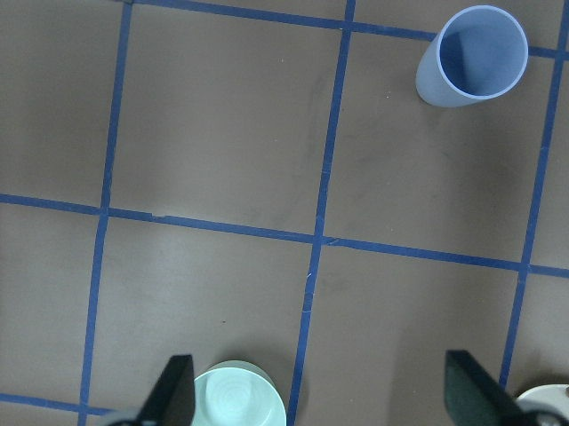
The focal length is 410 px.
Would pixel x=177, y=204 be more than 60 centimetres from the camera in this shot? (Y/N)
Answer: N
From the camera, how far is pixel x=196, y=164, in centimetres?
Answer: approx. 46.5 centimetres
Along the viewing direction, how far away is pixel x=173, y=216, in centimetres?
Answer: approx. 47.0 centimetres
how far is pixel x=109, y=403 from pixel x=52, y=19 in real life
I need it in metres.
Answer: approx. 0.445 metres
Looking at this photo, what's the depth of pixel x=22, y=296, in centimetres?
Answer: approx. 48.1 centimetres
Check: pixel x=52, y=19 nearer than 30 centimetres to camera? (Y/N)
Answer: N
